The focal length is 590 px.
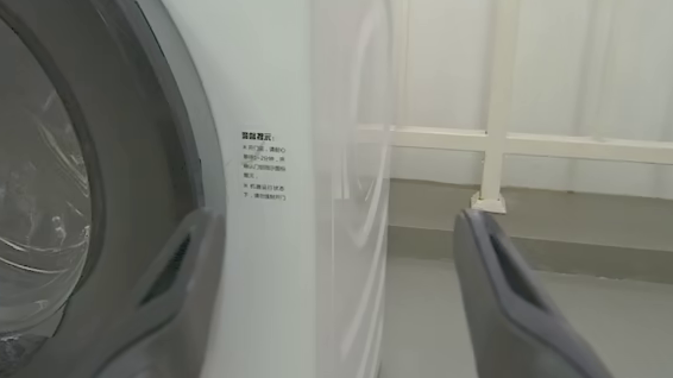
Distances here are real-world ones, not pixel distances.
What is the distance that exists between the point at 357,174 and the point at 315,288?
138 millimetres

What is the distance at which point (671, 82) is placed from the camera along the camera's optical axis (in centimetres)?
111.2

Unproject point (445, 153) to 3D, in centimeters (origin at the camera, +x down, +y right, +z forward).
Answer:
(-7.4, 22.1, 122.1)

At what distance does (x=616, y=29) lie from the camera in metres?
1.087

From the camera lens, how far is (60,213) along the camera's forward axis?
45.1cm

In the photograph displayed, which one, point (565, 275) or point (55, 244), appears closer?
point (55, 244)

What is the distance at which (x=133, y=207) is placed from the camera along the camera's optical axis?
35.3cm

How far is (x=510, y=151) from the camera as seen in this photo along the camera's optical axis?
113.0 centimetres

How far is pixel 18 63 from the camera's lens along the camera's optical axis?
15.46 inches

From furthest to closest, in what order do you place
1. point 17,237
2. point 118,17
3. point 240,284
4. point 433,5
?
point 433,5, point 17,237, point 240,284, point 118,17

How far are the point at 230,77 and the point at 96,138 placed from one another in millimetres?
88

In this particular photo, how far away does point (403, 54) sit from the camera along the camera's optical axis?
1155 mm

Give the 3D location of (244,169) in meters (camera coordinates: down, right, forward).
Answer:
(-0.013, -0.059, 0.367)

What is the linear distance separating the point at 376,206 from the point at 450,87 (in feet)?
1.928

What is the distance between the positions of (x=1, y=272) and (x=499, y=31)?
88.8 cm

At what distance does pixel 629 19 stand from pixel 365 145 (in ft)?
2.604

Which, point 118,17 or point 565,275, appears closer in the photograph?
point 118,17

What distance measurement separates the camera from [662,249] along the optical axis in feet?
3.629

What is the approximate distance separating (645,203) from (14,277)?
1.194 metres

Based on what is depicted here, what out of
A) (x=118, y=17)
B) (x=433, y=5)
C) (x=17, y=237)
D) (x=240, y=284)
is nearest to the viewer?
(x=118, y=17)

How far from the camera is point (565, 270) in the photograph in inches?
45.68

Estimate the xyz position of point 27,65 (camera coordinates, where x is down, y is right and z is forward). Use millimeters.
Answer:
(-85, -215, 390)

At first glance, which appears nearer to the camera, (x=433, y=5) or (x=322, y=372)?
(x=322, y=372)
